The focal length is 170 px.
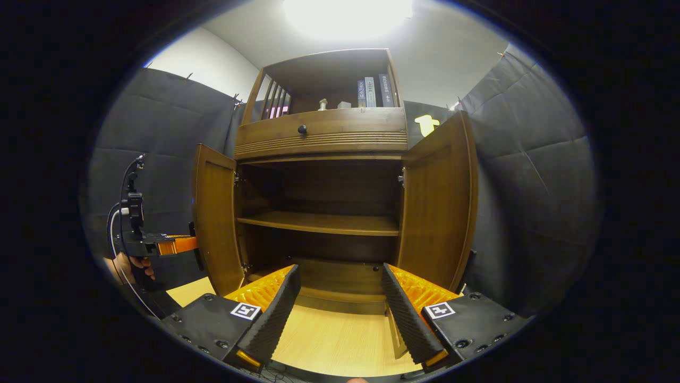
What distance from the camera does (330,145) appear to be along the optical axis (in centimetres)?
43.8

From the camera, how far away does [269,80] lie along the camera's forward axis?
65.7 centimetres

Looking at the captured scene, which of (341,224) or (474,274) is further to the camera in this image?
(474,274)

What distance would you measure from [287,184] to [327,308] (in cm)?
67.1

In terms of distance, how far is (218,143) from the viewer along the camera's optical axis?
3.302 ft

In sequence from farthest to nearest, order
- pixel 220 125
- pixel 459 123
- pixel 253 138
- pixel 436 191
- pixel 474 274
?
pixel 220 125 → pixel 474 274 → pixel 253 138 → pixel 436 191 → pixel 459 123

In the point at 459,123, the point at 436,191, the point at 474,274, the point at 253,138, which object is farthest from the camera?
the point at 474,274

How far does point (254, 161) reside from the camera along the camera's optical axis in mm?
489

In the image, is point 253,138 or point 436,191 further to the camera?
point 253,138

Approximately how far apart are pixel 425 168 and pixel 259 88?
77.2 cm

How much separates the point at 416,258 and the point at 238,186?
588 mm

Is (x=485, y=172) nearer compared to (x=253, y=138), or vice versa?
(x=253, y=138)

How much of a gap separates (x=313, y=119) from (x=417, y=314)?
0.52m

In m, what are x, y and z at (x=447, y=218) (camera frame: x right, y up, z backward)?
(0.131, -0.032, -0.181)

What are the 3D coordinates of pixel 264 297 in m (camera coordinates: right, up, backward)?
(-0.050, -0.075, -0.084)

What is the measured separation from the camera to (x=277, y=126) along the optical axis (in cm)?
47.1

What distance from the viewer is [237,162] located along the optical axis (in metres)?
0.51

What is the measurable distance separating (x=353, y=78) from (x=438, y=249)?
901 mm

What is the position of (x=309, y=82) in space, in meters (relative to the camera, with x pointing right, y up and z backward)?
(-0.176, 0.695, -0.725)

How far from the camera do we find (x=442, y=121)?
115.6 centimetres

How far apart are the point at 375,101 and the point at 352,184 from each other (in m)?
0.43

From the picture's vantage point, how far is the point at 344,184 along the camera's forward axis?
0.80 m

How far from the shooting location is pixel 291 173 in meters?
0.83
